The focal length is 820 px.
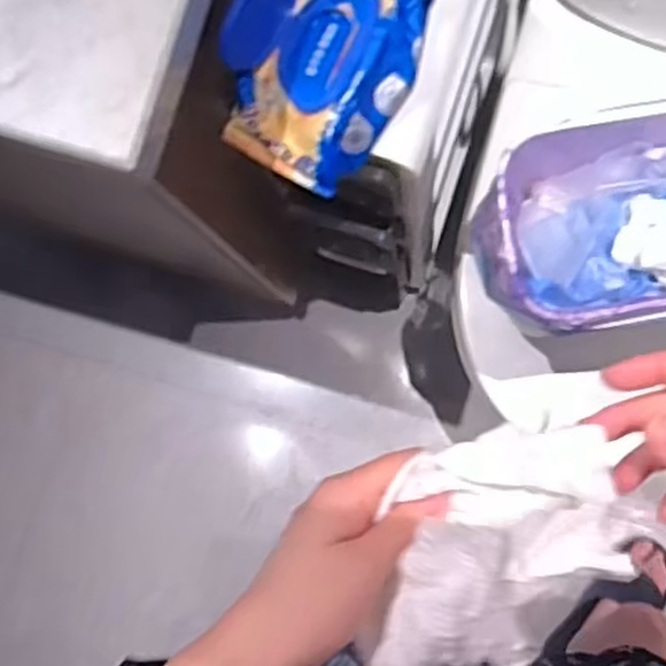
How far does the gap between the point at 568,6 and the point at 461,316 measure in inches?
15.86

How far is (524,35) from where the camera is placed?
0.979 metres

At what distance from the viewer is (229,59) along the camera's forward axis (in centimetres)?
64.4

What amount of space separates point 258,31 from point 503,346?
418 mm

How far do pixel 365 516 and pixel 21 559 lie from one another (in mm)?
1198

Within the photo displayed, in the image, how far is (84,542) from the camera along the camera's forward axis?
1.392 metres

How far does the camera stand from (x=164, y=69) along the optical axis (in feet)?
1.749

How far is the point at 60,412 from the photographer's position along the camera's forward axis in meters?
1.407

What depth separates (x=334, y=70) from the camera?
0.645 metres

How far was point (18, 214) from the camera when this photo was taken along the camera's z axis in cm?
151.2

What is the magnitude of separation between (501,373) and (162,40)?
0.518 m

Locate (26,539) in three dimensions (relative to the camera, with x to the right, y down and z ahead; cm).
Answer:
(-49.5, 34.4, 139.0)

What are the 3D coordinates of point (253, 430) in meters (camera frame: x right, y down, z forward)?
(-0.127, 0.167, 1.392)

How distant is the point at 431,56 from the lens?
68.8 centimetres

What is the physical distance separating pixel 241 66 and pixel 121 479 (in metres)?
0.909

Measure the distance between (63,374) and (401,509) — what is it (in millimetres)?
1146

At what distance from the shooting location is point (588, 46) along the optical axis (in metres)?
0.997

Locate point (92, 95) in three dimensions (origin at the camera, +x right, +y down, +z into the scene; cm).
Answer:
(-14.4, -14.4, 53.2)
